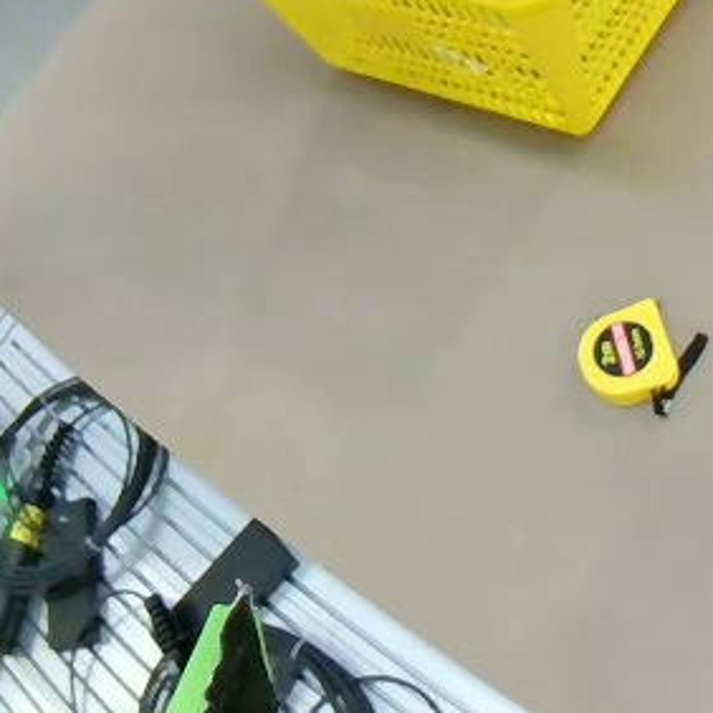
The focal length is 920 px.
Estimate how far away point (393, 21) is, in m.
0.622
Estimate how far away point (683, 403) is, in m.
0.574
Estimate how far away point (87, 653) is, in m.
0.709
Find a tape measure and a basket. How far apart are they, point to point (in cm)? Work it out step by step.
Tape measure: pixel (628, 365), depth ≈ 56.1 cm
Basket: pixel (489, 13), depth ≈ 54.3 cm
Gap across the image ≈ 23.2 cm
Depth gap = 56.1 - 54.3 = 1.8 cm
Straight-line distance = √(gap across the image² + depth gap²) = √(23.2² + 1.8²) = 23.3 cm
